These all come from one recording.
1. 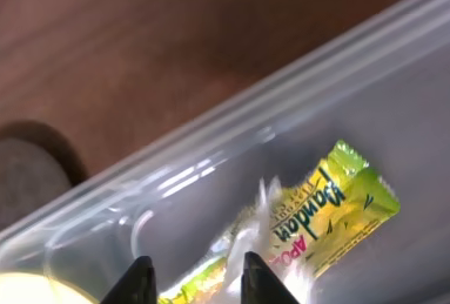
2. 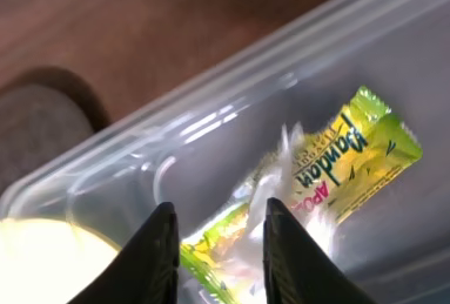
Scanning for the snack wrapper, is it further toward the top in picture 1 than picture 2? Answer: No.
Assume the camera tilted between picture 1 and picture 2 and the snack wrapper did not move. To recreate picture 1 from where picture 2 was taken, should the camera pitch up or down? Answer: Up.
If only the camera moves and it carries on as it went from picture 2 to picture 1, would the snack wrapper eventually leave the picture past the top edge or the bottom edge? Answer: The bottom edge.
